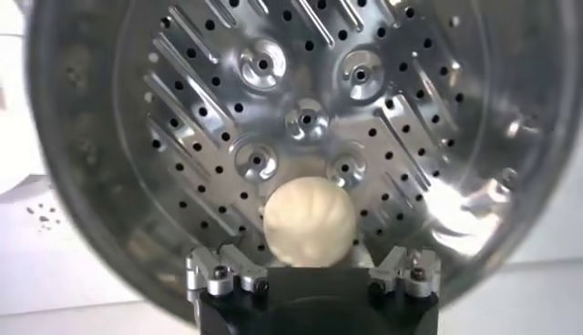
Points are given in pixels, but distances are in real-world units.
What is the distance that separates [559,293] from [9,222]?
0.757 m

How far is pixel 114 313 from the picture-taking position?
484mm

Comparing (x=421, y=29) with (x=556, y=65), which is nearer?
(x=556, y=65)

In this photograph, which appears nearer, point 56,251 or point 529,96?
point 529,96

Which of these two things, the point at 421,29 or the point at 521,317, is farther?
the point at 521,317

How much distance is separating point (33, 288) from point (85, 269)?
0.097 metres

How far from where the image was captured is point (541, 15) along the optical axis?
0.168m

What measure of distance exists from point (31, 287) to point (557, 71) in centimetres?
69.2

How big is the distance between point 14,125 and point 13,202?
0.378 feet

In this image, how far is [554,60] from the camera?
6.83 inches

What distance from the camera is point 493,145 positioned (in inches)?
8.58

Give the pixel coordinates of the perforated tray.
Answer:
(301, 109)

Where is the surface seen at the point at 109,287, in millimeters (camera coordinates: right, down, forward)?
(-302, 187, 487)

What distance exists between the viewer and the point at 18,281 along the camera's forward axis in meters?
0.469

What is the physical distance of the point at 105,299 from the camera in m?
0.499

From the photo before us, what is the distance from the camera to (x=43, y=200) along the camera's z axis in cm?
40.6

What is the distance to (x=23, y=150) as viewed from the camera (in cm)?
36.9

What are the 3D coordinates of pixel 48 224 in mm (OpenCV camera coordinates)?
(-348, 73, 421)
